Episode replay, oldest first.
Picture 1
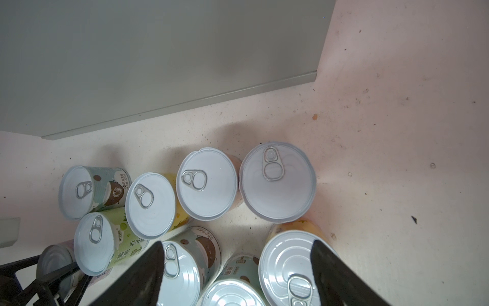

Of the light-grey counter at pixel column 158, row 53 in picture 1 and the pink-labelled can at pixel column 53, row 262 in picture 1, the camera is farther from the pink-labelled can.
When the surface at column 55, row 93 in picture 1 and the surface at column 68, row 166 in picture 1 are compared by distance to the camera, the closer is the surface at column 55, row 93 in picture 1.
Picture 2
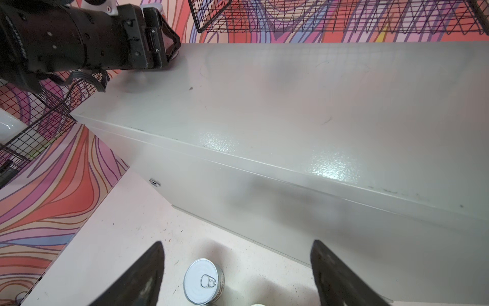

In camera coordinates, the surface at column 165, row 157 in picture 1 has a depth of 28.5 centimetres.
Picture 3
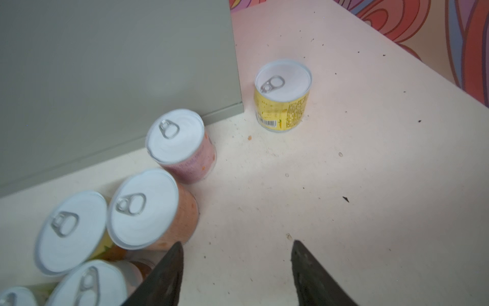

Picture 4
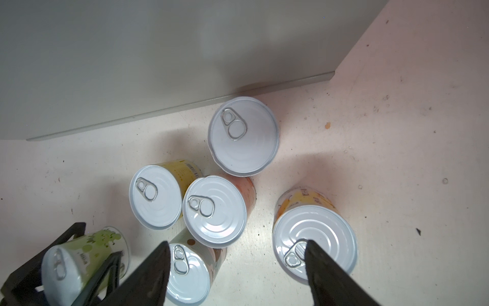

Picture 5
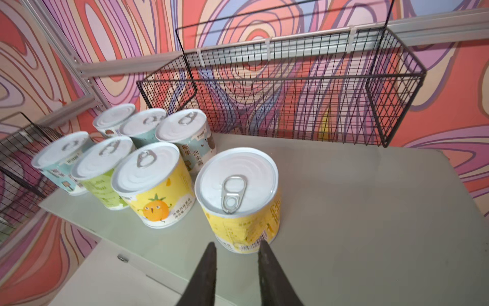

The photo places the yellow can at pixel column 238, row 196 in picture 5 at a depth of 13.5 centimetres.
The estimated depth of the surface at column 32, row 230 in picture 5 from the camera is 50.8 centimetres.
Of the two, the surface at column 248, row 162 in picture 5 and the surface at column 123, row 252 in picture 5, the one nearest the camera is the surface at column 248, row 162 in picture 5.
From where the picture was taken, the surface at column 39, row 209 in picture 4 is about 36.3 centimetres away.
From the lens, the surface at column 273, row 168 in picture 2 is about 14.4 centimetres away.
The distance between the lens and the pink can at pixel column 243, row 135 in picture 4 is 17.2 centimetres.
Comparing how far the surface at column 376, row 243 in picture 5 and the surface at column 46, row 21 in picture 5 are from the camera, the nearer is the surface at column 376, row 243 in picture 5.
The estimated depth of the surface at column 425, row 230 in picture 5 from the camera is 14.9 centimetres.
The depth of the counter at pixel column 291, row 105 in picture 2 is 17.9 centimetres.
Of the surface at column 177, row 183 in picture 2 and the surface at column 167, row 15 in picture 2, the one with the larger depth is the surface at column 167, row 15 in picture 2.
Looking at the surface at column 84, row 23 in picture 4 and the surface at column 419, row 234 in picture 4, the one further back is the surface at column 419, row 234 in picture 4.
